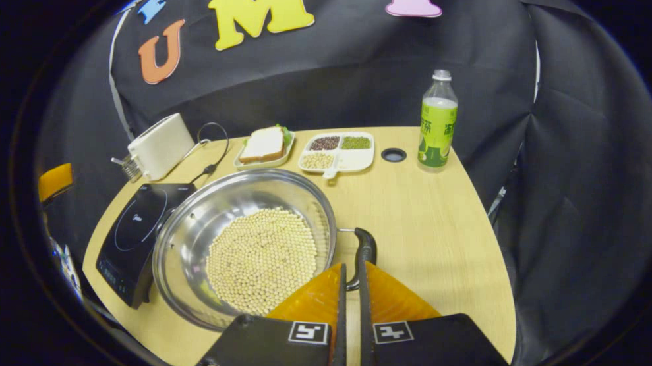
Q: For this image, determine the depth of the pot seen at (250, 245). I need it in inches. Tell me briefly.
A: Depth: 12.2 inches.
Q: Tell me the distance from the camera to pixel (459, 187). I need it in inches. Answer in a sentence.
A: It's 13.4 inches away.
Q: Give the depth of pixel (359, 145) relative to the camera. I need it in inches. Tell me briefly.
A: Roughly 19.2 inches from the viewpoint.
